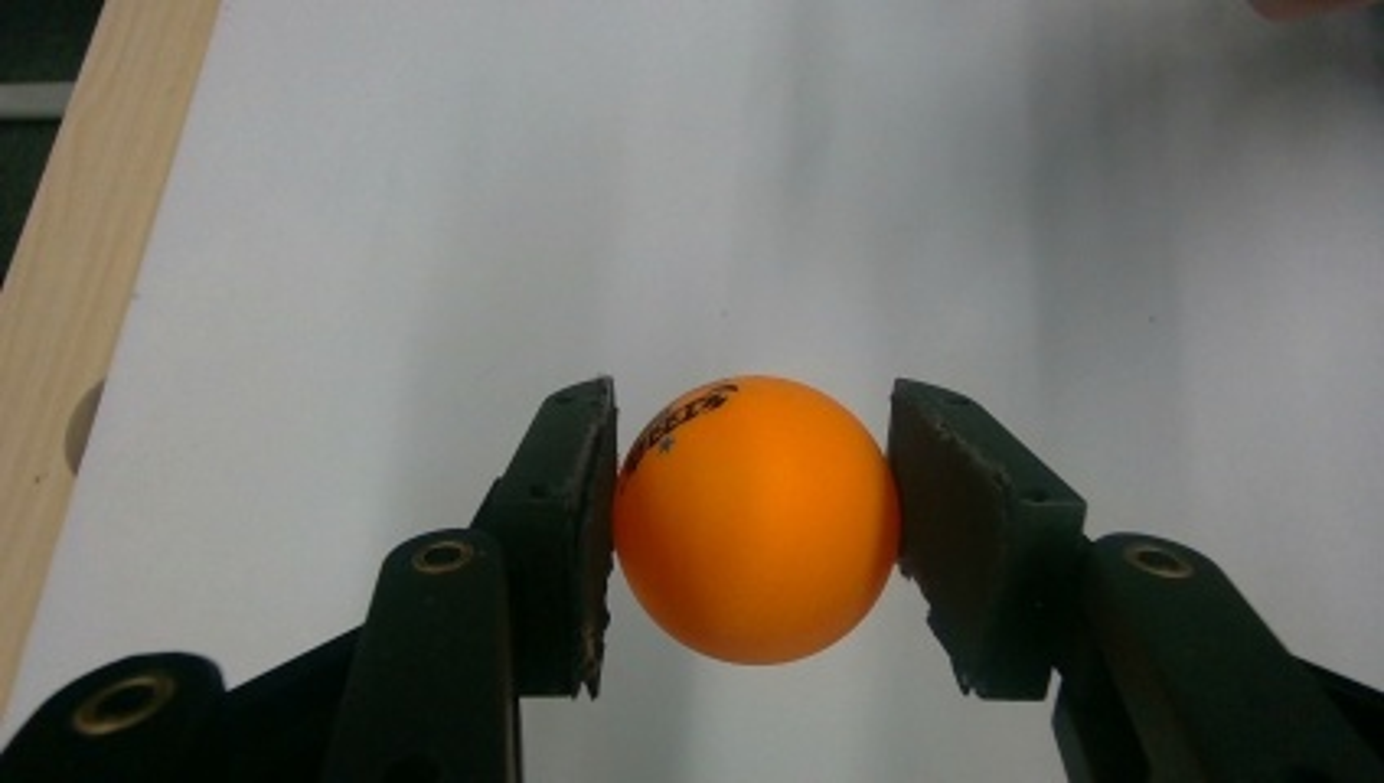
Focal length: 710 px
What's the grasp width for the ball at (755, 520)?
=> 0.034 m.
